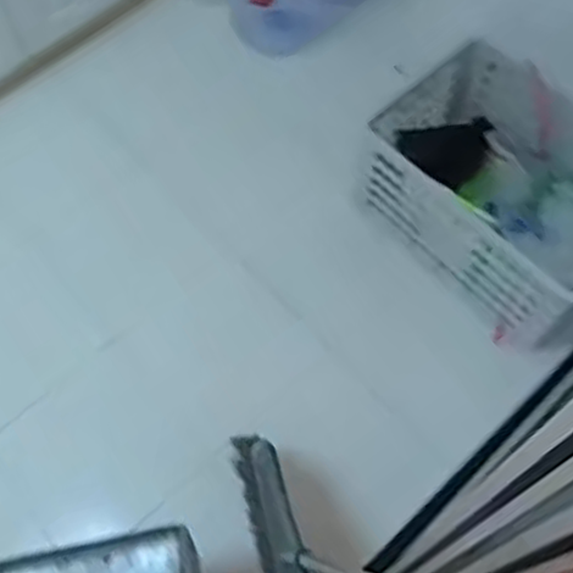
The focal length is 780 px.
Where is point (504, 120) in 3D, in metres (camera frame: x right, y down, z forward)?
(0.428, -0.332, 1.555)

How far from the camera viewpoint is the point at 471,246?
53.98 inches

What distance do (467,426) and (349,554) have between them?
0.44m

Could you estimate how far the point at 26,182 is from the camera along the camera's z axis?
1813 mm

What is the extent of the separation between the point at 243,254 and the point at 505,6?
0.77 meters

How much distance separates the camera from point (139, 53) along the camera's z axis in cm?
194.7

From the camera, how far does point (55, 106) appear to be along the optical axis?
1926 mm

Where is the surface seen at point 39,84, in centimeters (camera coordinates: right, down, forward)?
(-64.3, -52.5, 193.9)

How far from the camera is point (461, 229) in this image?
134.2cm

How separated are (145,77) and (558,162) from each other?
103.5 centimetres

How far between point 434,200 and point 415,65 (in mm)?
551

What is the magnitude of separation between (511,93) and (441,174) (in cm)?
21.5

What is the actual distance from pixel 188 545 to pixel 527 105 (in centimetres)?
99.6

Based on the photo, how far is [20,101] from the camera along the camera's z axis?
1.95 meters

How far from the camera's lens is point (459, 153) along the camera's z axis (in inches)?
57.71

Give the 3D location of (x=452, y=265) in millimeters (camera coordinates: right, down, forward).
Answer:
(300, -44, 1463)

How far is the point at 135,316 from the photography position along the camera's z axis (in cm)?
168.2

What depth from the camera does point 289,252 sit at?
171.5cm
